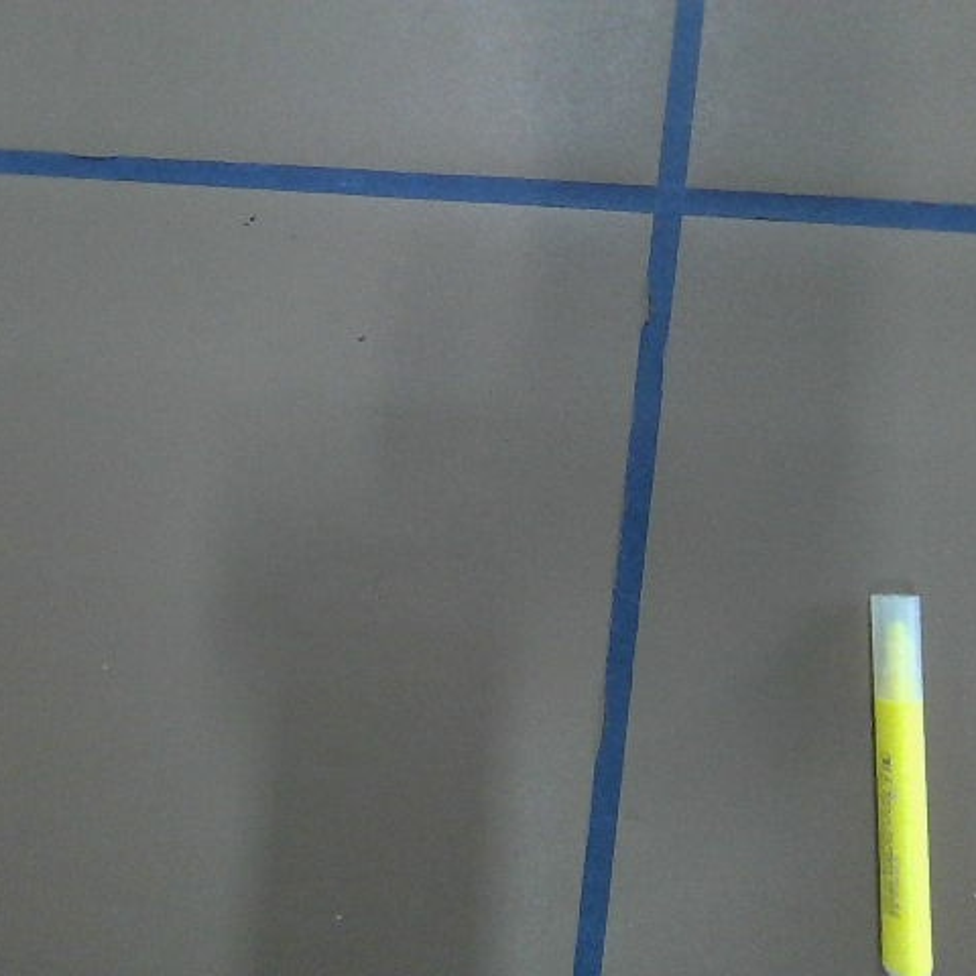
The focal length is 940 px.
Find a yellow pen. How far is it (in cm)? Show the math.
Position in the image: (897, 615)
Endpoints: (877, 785), (926, 783)
Size in the image = √((926 - 877)² + (785 - 783)²) = 49 px
Real size ≈ 1.6 cm
Distance from the camera = focal length · real size / size in the image = 940 · 1.6 / 49 = 30.7 cm
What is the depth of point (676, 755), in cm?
33.9
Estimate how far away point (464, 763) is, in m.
0.349
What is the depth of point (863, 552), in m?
0.333
